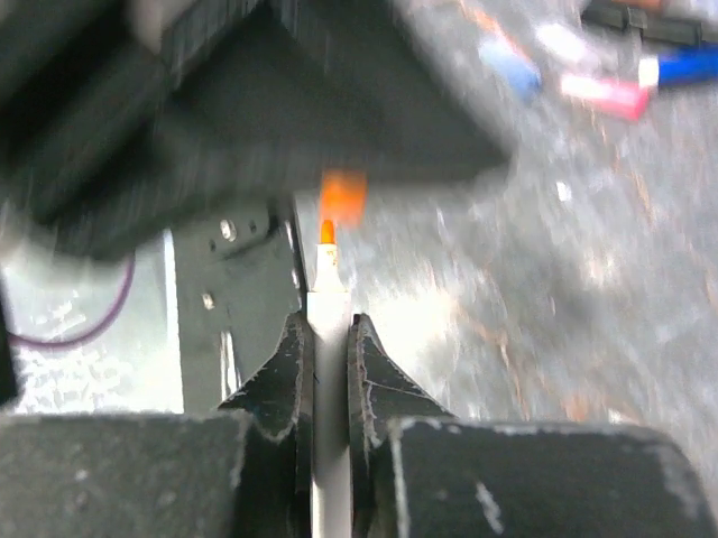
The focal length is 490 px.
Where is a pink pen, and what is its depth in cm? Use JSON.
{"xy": [617, 98], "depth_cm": 23.1}
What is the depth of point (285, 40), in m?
0.116
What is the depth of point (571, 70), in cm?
25.3
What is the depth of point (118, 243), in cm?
10.9
